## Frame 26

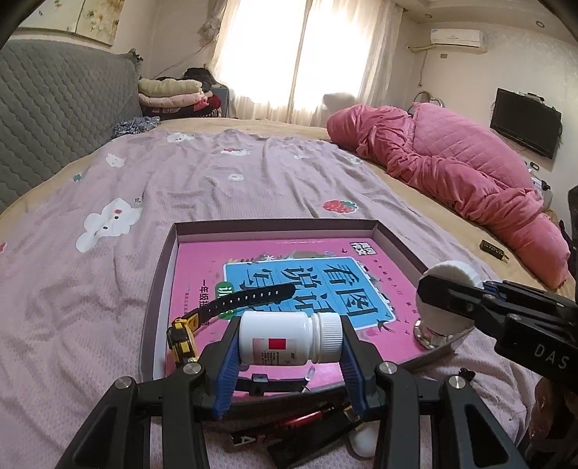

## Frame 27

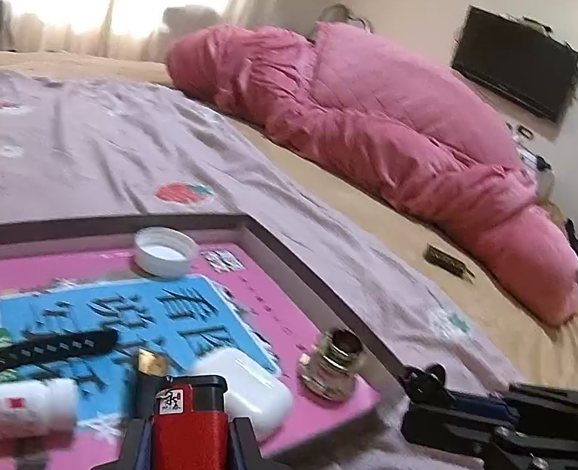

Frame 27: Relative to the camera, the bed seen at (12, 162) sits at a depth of 39.9 centimeters.
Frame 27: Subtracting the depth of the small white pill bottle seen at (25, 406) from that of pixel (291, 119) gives 77.2 centimeters.
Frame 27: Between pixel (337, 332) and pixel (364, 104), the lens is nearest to pixel (337, 332).
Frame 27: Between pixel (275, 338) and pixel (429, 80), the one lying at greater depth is pixel (429, 80).
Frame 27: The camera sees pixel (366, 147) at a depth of 84.9 centimeters.
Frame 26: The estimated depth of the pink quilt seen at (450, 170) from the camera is 66.8 centimeters.
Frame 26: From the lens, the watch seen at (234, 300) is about 20.8 centimeters away.
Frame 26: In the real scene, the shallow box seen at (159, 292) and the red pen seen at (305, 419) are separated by 16.7 centimeters, point to point.
